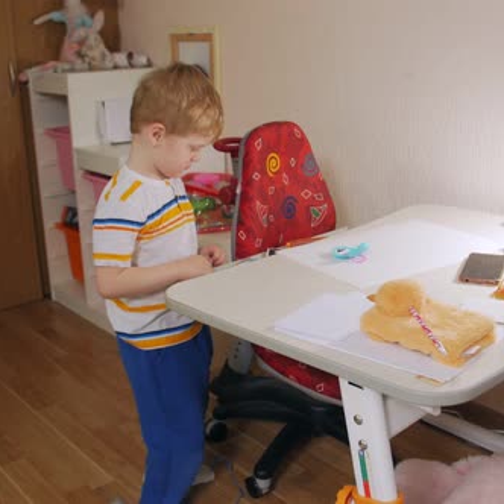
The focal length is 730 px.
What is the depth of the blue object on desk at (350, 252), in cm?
154.2
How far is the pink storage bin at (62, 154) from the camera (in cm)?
287.1
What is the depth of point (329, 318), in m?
1.244
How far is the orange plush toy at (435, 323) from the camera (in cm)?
115.6
